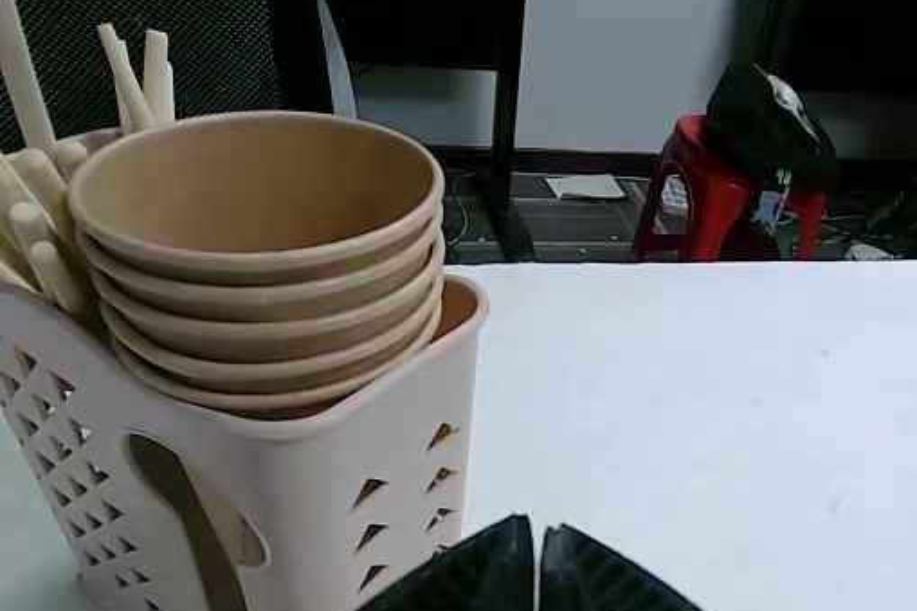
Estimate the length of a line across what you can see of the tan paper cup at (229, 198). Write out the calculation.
Real size ~ 6.9 cm
Edge pixels: (69, 198), (440, 198)
Size in pixels = 440 - 69 = 371 px
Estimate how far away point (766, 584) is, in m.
0.331
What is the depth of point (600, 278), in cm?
48.3
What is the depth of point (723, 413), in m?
0.404
